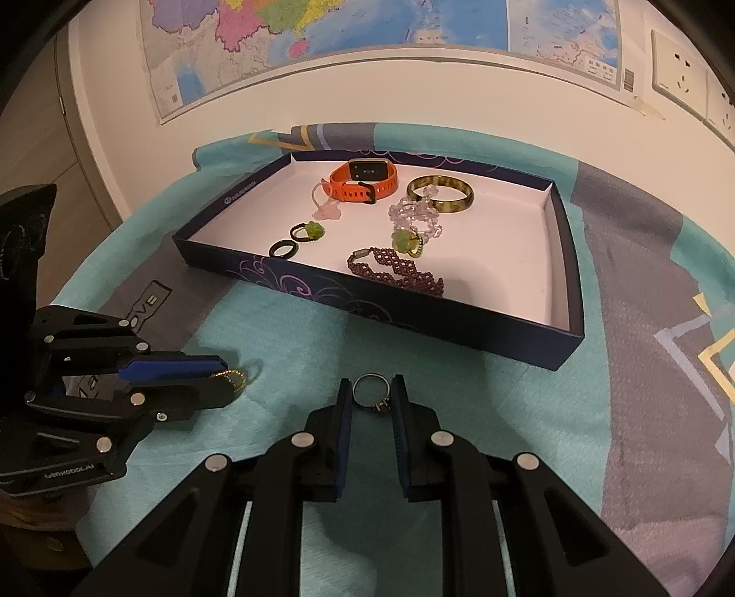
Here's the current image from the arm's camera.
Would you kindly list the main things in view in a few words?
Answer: Box, smartwatch, bracelets, rings, grippers, patterned cloth
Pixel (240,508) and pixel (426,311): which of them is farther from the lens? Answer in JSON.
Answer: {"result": "pixel (426,311)"}
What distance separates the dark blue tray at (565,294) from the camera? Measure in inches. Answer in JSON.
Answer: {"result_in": 5.3}
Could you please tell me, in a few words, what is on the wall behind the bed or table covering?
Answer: A colourful map
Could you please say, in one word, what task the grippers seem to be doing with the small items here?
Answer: Sorting
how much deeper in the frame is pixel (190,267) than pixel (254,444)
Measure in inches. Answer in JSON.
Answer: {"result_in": 3.8}
